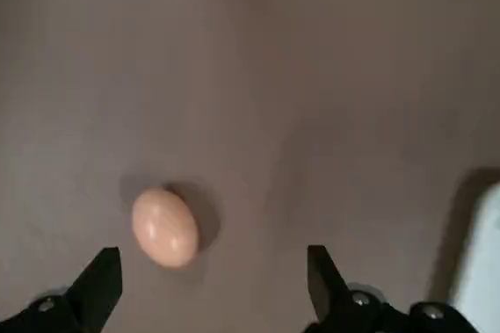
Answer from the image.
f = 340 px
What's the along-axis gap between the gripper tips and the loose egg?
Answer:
7.8 cm.
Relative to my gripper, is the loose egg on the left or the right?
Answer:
Left.
